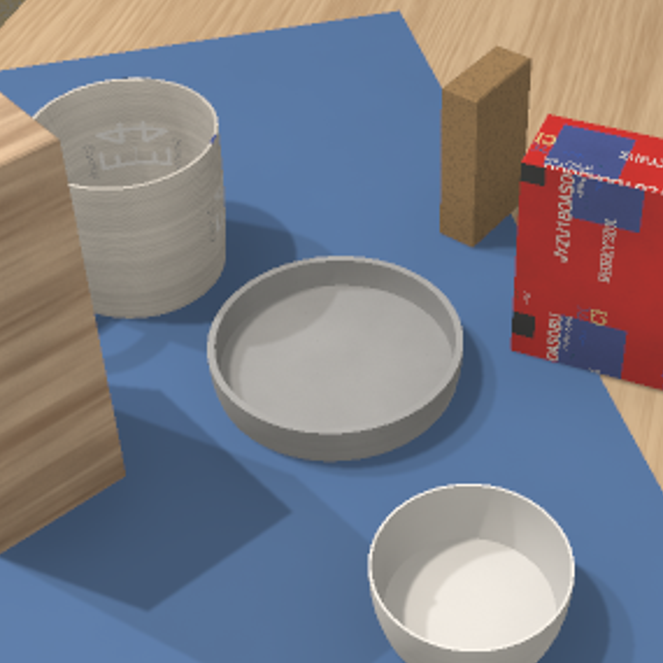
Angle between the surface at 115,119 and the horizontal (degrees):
89 degrees
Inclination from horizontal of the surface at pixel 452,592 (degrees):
0 degrees
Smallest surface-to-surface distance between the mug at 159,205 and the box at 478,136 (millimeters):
97 millimeters
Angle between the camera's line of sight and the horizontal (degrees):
43 degrees
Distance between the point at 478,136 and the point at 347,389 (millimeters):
125 millimeters
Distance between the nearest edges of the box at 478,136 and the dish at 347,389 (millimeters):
46 millimeters
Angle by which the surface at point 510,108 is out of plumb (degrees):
0 degrees
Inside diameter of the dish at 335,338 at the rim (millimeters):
99 millimeters
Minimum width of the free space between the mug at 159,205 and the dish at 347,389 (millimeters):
24 millimeters
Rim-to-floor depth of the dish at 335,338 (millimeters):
14 millimeters
